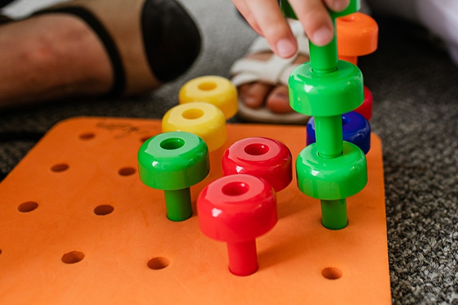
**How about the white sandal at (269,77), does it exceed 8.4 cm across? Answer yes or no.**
No

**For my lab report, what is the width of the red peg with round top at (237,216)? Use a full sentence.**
The real-world width of the red peg with round top at (237,216) is close to 3.1 cm.

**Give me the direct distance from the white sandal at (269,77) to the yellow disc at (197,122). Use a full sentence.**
The real-world distance between the white sandal at (269,77) and the yellow disc at (197,122) is approximately 12.0 cm.

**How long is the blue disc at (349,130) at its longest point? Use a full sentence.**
Judging from the image, the blue disc at (349,130) is about 3.0 cm long.

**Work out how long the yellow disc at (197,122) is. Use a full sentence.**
The true length of the yellow disc at (197,122), not its pixel size, is 3.1 cm.

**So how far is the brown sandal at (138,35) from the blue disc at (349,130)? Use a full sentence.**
Measured point to point, the brown sandal at (138,35) and the blue disc at (349,130) are 18.1 cm apart.

